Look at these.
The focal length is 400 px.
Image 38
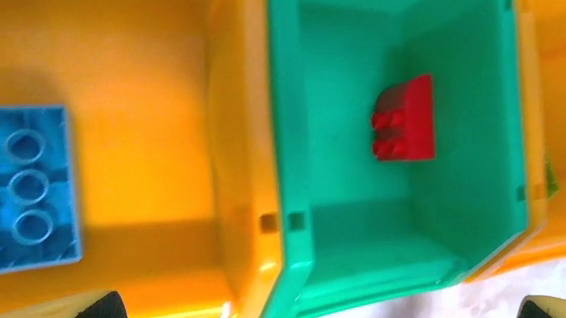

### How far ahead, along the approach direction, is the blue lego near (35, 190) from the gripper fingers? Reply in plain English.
Estimated 2.7 inches.

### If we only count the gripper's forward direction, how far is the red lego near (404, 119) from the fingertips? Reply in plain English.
5.4 inches more.

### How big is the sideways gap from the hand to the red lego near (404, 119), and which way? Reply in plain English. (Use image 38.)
Just about 1.8 inches to the right.

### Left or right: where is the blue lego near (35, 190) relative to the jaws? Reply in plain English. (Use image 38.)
Confirmed: left.

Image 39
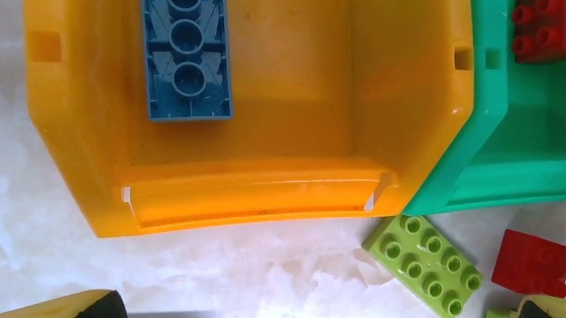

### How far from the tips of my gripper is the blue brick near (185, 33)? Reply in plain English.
Something like 4.6 inches.

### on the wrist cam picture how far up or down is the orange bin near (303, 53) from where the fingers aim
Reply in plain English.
Offset is 1.5 inches up.

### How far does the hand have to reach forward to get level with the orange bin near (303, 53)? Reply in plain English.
Looks like 4.8 inches.

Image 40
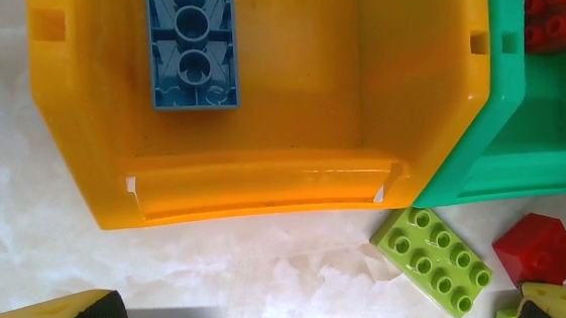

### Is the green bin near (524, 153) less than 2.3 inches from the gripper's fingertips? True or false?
False

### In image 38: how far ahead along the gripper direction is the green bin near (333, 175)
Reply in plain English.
5.4 inches.

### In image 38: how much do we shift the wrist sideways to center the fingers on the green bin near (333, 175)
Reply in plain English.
About 0.3 inches to the right.

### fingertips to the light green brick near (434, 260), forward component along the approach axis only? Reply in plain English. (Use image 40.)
The light green brick near (434, 260): 3.5 inches.

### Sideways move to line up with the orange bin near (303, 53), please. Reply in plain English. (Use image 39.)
Approximately 0.3 inches to the left.

